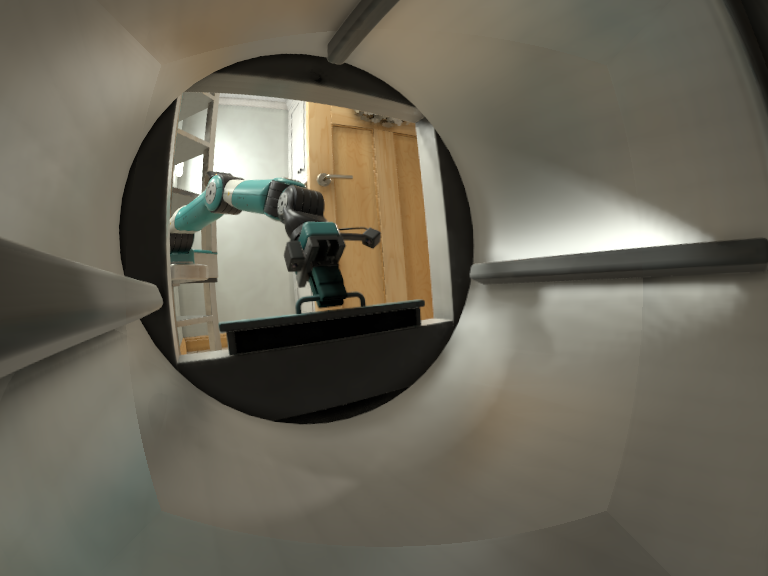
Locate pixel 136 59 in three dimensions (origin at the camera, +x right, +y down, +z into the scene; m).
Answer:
(-0.215, -0.198, 0.179)

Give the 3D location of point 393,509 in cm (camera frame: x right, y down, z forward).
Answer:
(0.8, 17.9, 22.5)

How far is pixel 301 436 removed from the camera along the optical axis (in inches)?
14.22

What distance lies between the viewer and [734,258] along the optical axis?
7.69 inches

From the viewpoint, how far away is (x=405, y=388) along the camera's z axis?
51.8cm

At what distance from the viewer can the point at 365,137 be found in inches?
57.27

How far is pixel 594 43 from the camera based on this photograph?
0.27 m

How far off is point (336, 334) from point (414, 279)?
113.0cm

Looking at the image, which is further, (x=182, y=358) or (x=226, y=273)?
(x=226, y=273)

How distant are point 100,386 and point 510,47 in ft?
1.80

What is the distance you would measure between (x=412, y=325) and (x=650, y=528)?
1.426 ft

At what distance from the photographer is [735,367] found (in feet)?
0.60

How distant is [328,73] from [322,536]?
578 millimetres

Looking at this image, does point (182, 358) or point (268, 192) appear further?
point (268, 192)

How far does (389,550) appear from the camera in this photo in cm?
16.5

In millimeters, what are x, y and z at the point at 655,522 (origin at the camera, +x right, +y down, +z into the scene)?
(197, 171, 136)

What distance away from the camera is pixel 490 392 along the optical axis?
401 millimetres

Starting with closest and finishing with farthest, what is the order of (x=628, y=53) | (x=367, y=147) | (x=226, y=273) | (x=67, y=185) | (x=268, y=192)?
(x=67, y=185) < (x=628, y=53) < (x=268, y=192) < (x=367, y=147) < (x=226, y=273)

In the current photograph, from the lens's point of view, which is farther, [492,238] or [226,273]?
[226,273]

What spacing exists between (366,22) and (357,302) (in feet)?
3.86

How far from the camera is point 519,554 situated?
158 millimetres

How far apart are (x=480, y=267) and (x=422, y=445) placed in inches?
11.59

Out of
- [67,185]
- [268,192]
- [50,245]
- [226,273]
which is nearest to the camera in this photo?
[50,245]
